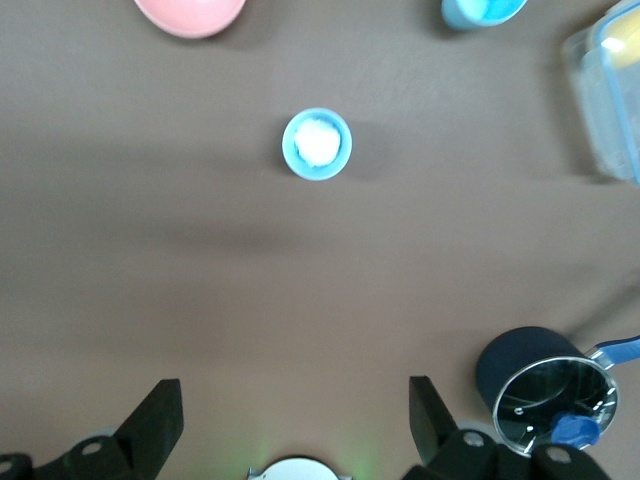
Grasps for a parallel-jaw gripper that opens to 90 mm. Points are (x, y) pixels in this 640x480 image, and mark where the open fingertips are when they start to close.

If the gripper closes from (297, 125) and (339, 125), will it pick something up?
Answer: No

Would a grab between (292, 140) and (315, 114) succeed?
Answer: No

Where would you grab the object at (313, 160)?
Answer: [[286, 123], [351, 152]]

